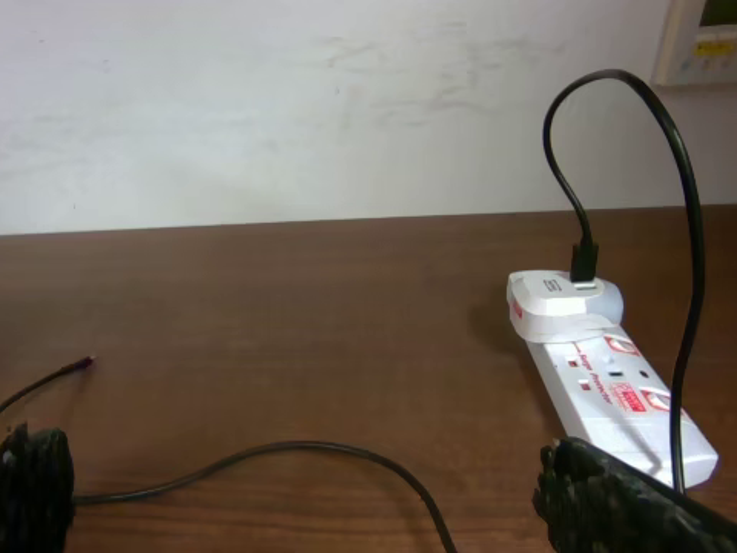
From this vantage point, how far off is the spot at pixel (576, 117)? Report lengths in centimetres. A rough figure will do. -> Approx. 59 centimetres
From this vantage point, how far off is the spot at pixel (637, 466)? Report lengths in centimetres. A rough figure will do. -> Approx. 28 centimetres
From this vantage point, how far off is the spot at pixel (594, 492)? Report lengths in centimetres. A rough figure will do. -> Approx. 9 centimetres
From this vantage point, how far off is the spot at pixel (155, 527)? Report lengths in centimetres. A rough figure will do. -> Approx. 26 centimetres
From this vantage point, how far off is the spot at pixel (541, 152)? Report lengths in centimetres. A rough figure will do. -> Approx. 60 centimetres
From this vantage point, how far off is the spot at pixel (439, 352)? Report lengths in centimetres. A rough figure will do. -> Approx. 40 centimetres
